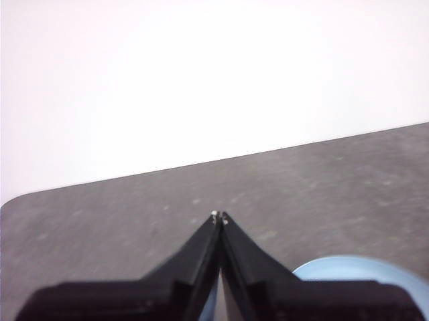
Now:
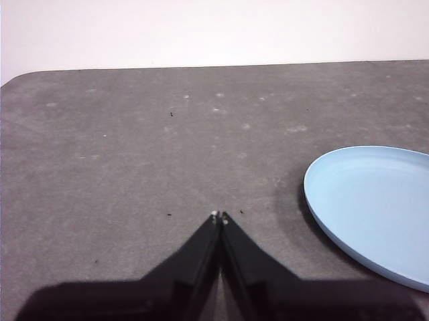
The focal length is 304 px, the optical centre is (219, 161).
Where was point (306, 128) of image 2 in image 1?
[275, 234]
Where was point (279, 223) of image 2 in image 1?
out of view
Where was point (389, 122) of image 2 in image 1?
[344, 216]
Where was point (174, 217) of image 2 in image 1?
out of view
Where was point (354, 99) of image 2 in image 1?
[313, 192]
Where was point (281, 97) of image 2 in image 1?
[250, 197]
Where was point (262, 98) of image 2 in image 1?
[233, 200]
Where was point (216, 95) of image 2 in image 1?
[193, 202]
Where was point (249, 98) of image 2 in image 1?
[222, 202]
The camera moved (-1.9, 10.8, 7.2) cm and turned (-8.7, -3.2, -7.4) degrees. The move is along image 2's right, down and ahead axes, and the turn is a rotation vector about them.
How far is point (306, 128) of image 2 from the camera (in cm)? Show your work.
In image 1: (275, 234)
Lens distortion: small
Corrected for the turn = (275, 234) rotated by (8.7, 3.2, 7.4) degrees = (284, 195)
Shift in y = 195 - 128 = 67 px
Pixels from centre = 195 - 161 = 34 px
Depth = (focal length · move down - pixels from centre · move ahead) / shift = (304 · 10.8 - 34 · 7.2) / 67 = (3283.2 - 244.8) / 67 = 3038.4 / 67 = 45.3 cm
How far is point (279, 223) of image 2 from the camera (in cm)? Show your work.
In image 1: out of view, so can't triangulate
Depth by eye ≈ 29.2 cm
